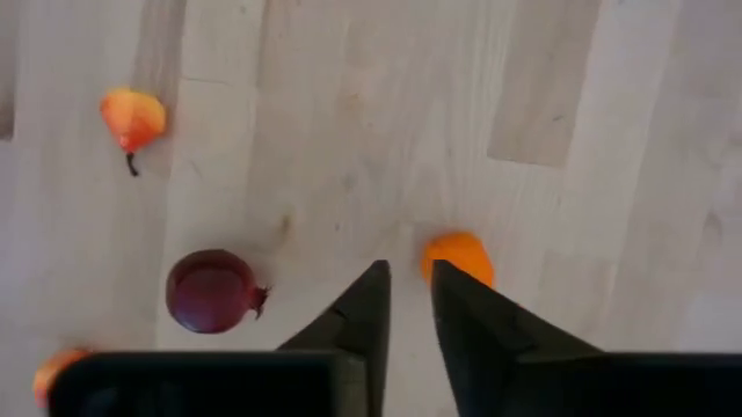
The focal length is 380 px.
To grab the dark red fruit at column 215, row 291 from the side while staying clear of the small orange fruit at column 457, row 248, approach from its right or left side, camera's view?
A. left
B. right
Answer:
A
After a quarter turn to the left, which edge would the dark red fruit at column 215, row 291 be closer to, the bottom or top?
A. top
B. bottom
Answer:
B
